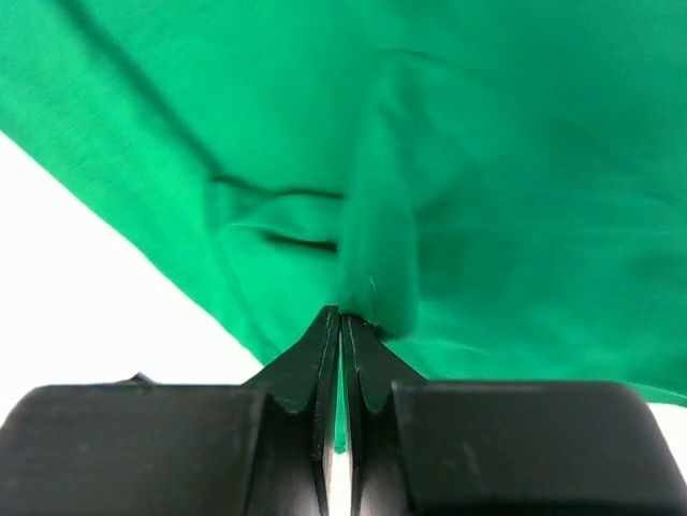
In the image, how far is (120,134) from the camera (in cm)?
17.4

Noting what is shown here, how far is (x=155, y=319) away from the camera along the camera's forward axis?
10.65 inches

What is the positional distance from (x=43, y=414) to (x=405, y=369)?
0.07m

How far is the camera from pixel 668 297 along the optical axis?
0.555 feet

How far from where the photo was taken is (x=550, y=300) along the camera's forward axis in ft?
0.60

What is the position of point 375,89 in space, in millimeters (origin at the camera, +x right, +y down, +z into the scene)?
(12, -56, 142)

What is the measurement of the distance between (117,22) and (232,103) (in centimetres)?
4.6

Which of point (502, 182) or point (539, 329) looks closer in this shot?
point (502, 182)

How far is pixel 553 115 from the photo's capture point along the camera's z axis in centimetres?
13.7

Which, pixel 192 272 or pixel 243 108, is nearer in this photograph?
pixel 243 108

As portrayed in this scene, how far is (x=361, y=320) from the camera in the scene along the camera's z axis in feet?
0.42

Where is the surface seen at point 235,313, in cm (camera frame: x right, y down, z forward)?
(-5.9, 3.2, 24.0)

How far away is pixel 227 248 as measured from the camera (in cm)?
19.7

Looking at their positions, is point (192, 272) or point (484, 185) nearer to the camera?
point (484, 185)

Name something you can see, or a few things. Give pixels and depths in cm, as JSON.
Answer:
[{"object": "green t-shirt", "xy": [483, 161], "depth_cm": 15.3}]

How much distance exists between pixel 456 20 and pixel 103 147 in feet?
0.49

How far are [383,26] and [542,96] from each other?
55 millimetres

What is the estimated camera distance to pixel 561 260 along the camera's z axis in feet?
0.56
